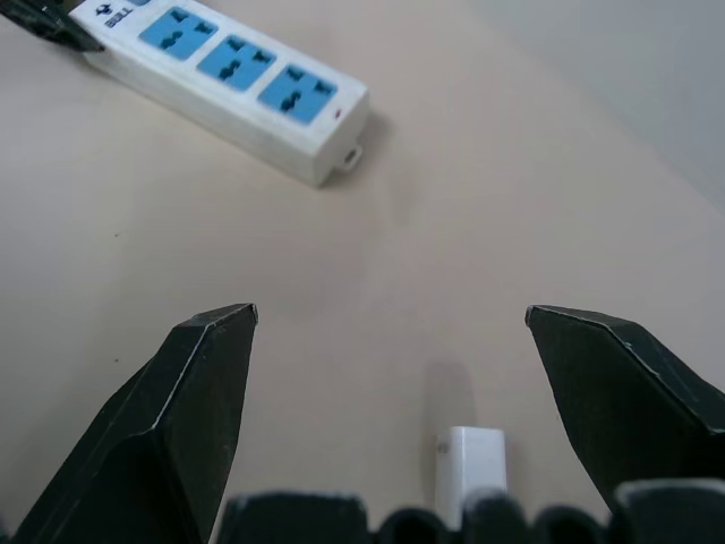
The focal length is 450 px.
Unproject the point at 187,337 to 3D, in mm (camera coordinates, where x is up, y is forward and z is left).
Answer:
(-11, 73, 28)

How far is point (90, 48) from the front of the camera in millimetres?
248

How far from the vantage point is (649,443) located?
0.212ft

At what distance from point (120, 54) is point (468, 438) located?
26.3cm

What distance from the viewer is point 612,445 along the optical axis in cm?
7.3

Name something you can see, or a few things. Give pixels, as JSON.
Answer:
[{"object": "charger", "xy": [471, 472]}]

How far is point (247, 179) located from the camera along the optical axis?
0.825 feet

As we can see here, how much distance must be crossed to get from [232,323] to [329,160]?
0.579ft

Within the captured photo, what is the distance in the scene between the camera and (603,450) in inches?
2.95

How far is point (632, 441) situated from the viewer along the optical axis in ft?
0.223

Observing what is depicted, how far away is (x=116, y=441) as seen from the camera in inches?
2.23

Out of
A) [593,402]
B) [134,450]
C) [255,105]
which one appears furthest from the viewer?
[255,105]

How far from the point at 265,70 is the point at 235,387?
0.206m

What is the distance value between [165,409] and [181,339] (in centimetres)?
1.5

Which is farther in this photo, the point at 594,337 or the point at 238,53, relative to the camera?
the point at 238,53

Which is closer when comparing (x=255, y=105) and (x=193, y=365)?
(x=193, y=365)

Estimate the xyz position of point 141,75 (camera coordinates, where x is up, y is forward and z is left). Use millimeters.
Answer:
(110, 250, 121)

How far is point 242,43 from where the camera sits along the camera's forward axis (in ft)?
0.820
